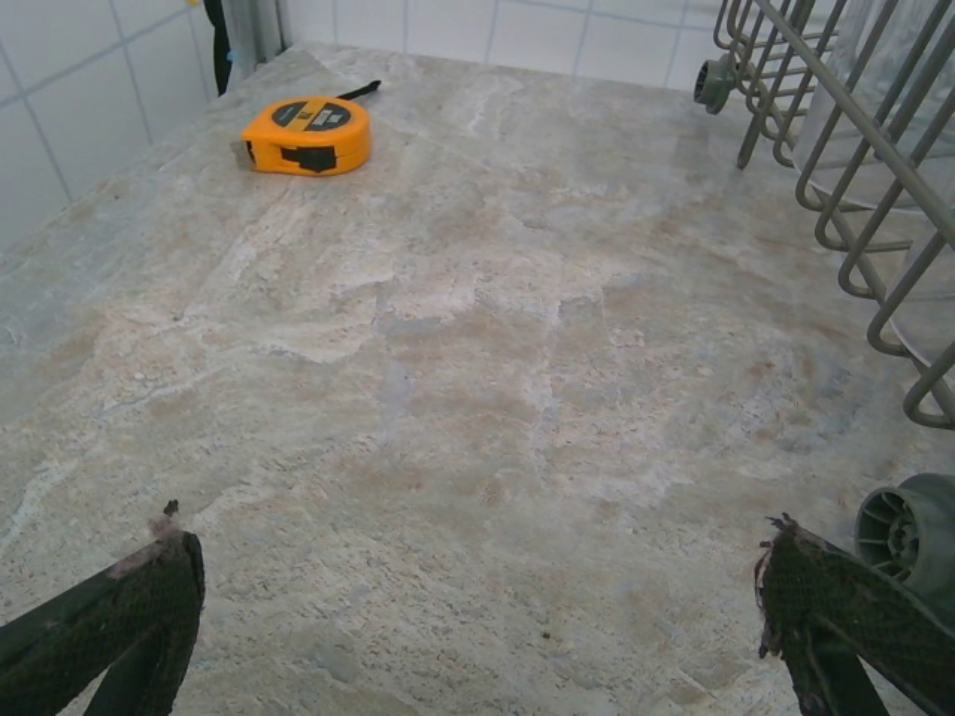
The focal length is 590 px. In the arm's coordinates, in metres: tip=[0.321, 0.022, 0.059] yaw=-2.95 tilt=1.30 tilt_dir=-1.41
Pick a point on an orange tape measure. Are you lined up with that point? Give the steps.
Orange tape measure: pixel (306, 134)
Spot straight below the gripper: (463, 681)
Error right in the image ~ -0.083 m
Error up in the image ~ 0.242 m
Image right, in the arm's axes = (cos(yaw), sin(yaw)) = (cos(-2.95), sin(-2.95)) = (-0.982, -0.190)
Image up, in the arm's axes = (-sin(yaw), cos(yaw)) = (0.190, -0.982)
Move = error right * image right + error up * image up = -0.083 * (-0.982, -0.190) + 0.242 * (0.190, -0.982) = (0.127, -0.222) m
Goal = tip + move = (0.321, 0.022) + (0.127, -0.222) = (0.448, -0.200) m
Length of the move = sqrt(0.127**2 + (-0.222)**2) = 0.256 m
Lined up (within 0.02 m)? 0.256 >= 0.02, so no
